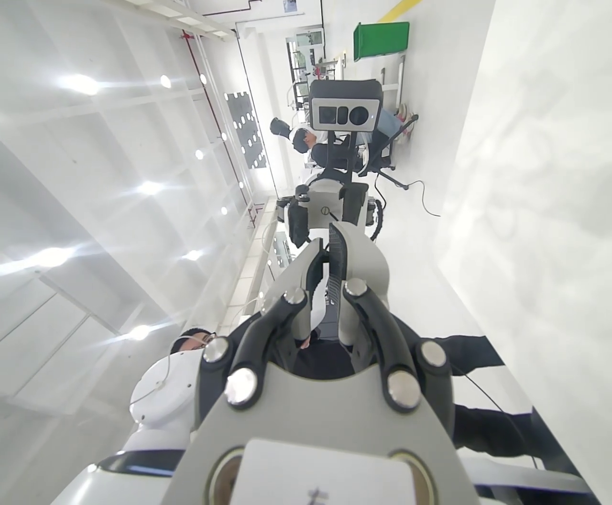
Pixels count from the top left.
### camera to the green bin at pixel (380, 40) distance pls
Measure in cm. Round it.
The depth is 191 cm.

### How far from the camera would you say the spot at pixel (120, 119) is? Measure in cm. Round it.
About 355 cm.

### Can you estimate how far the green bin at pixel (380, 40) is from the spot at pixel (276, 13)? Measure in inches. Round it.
Roughly 202 in.

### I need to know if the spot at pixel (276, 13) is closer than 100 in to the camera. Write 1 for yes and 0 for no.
0

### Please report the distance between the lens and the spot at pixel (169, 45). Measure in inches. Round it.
It's roughly 181 in from the lens.

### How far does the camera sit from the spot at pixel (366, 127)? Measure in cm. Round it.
That's 21 cm.

